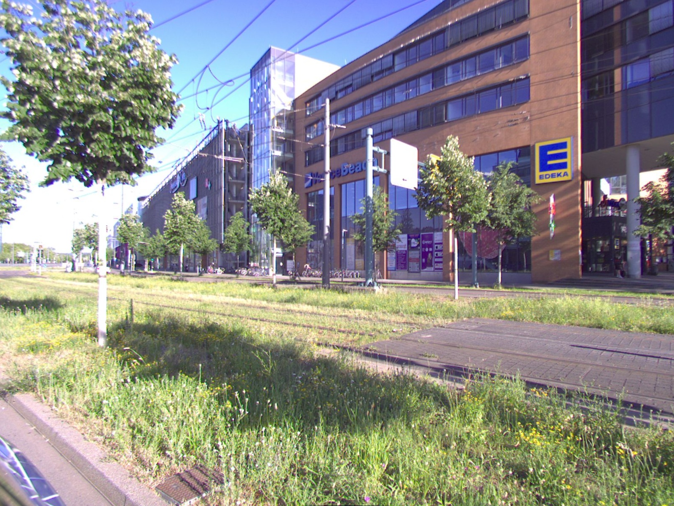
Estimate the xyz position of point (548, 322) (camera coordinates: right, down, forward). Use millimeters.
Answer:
(5679, 1821, 11139)

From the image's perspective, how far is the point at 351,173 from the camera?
45762mm

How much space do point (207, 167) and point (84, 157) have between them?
70.6 metres

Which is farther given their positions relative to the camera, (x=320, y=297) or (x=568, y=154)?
(x=568, y=154)

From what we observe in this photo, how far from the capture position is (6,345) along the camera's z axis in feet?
22.6

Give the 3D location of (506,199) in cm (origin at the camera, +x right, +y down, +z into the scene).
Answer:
(1047, -319, 2553)

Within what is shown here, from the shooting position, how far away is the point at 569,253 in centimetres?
2950

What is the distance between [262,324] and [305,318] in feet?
5.25

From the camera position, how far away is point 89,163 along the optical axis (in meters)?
6.63

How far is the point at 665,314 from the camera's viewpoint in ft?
37.6

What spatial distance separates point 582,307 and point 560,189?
20.6 m

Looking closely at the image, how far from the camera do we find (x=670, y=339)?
8859 millimetres

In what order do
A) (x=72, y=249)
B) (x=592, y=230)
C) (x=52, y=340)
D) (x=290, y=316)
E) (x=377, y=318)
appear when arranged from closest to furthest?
(x=52, y=340) → (x=377, y=318) → (x=290, y=316) → (x=592, y=230) → (x=72, y=249)

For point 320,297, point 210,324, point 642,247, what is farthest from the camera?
point 642,247

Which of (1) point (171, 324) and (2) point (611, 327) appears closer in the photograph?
(1) point (171, 324)

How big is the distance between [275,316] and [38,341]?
727 cm

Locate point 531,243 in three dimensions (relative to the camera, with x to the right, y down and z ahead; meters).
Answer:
(14.70, -0.68, 31.32)

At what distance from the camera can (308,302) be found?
17.1m

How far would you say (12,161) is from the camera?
49.2 ft

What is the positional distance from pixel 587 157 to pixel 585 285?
11422mm

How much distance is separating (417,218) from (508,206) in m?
12.7

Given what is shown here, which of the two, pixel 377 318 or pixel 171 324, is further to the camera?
pixel 377 318

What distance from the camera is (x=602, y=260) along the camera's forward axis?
32784mm
